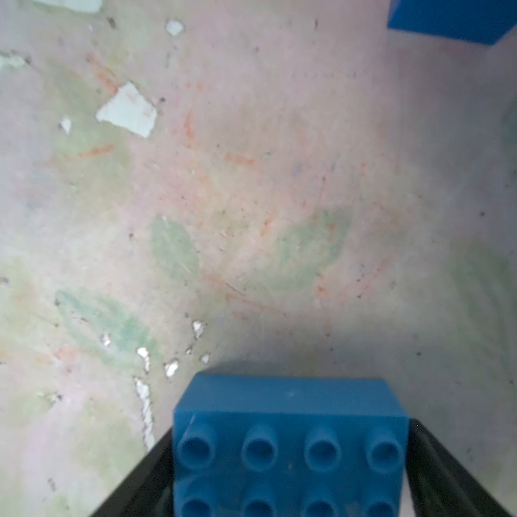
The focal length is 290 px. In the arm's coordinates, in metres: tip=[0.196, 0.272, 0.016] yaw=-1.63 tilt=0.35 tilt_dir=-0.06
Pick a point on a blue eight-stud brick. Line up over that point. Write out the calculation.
Blue eight-stud brick: pixel (290, 429)
Where the gripper would land: (289, 433)
Offset right in the image ~ 0.000 m
Offset up in the image ~ 0.013 m
Image right, in the arm's axes = (cos(yaw), sin(yaw)) = (cos(-1.63), sin(-1.63)) = (-0.059, -0.998)
Image up, in the arm's axes = (-sin(yaw), cos(yaw)) = (0.998, -0.059)
Move = offset right * image right + offset up * image up = 0.000 * (-0.059, -0.998) + 0.013 * (0.998, -0.059) = (0.013, -0.001) m
Goal = tip + move = (0.196, 0.272) + (0.013, -0.001) = (0.209, 0.271) m
Distance to move = sqrt(0.013**2 + (-0.001)**2) = 0.013 m
Lined up before the move (within 0.02 m)? 0.013 < 0.02, so yes
